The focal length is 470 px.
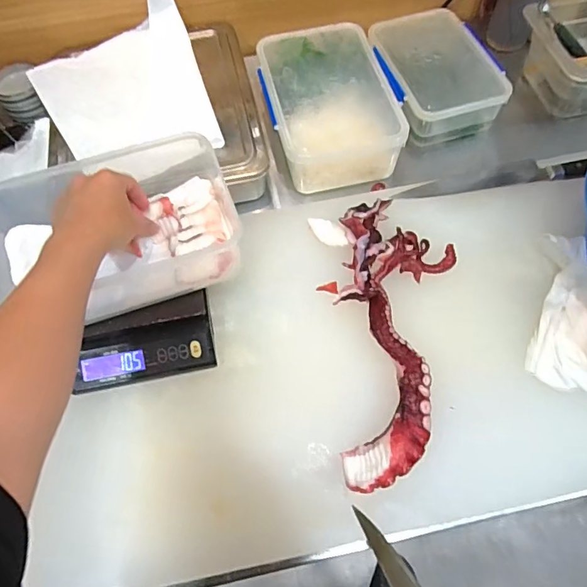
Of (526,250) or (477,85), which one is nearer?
(526,250)

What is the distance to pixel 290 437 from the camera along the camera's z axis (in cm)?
47.9

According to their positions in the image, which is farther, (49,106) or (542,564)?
(542,564)

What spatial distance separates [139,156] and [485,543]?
1.215 m

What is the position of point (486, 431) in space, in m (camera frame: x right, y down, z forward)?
(0.201, 0.144, 0.485)

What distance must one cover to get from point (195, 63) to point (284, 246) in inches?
13.17

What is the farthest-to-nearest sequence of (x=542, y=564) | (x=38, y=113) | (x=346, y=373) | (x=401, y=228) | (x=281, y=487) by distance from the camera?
(x=542, y=564) > (x=38, y=113) > (x=401, y=228) > (x=346, y=373) > (x=281, y=487)

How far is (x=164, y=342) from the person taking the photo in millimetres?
496

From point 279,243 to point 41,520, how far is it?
0.382 meters

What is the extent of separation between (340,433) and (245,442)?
9.8 centimetres

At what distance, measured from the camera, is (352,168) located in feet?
2.069

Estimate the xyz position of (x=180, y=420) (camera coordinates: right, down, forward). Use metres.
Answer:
(-0.119, 0.133, 0.491)

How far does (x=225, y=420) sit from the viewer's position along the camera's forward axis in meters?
0.489

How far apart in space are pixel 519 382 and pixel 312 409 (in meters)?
0.223

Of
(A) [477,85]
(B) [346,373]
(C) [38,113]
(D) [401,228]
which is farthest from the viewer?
(C) [38,113]

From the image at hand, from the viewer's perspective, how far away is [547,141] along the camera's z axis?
2.267ft

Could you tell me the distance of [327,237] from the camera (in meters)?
0.577

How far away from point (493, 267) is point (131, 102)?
1.740ft

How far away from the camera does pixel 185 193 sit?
1.823 ft

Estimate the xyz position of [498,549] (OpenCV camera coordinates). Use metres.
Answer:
(0.518, 0.648, 1.180)

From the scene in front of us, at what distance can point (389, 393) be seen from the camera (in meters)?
0.488

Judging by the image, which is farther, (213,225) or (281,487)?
(213,225)

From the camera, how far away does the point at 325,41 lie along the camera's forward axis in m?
0.675
